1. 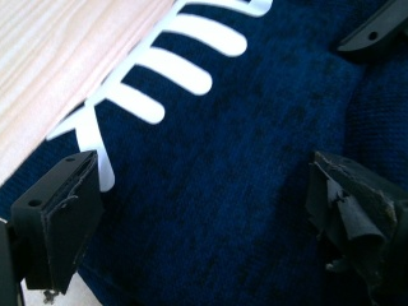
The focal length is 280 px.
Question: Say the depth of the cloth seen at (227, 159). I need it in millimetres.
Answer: The cloth seen at (227, 159) sits about 105 millimeters away.

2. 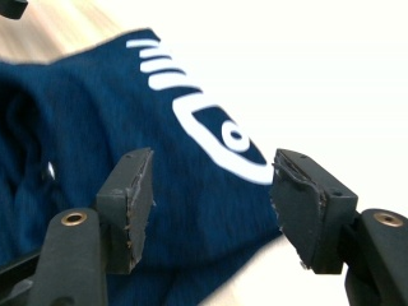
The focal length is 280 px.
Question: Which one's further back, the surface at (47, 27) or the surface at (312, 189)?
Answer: The more distant is the surface at (47, 27).

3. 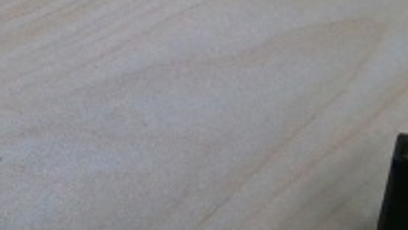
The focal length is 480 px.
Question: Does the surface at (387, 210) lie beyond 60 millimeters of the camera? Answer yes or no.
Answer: yes

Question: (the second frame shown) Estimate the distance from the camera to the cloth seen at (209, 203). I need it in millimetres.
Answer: Somewhere near 164 millimeters.

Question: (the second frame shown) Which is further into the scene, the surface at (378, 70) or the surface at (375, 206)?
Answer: Probably the surface at (378, 70).

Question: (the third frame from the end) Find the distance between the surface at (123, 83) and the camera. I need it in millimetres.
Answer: 130 millimeters from the camera.

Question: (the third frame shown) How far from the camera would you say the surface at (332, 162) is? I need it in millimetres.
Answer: It's roughly 123 millimeters from the lens.

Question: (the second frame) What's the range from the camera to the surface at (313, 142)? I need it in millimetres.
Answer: Depth: 236 millimeters.

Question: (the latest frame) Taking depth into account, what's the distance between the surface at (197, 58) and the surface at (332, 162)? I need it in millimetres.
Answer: I get 42 millimeters.

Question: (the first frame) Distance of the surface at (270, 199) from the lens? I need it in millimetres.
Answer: Approximately 101 millimeters.

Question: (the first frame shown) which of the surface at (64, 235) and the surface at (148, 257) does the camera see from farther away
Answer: Probably the surface at (148, 257).

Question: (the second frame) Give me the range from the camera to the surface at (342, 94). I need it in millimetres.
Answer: The surface at (342, 94) sits about 272 millimeters away.

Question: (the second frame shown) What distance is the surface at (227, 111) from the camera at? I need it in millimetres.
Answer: The camera is 244 millimeters from the surface at (227, 111).

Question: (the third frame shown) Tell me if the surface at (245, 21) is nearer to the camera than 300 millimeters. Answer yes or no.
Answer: yes

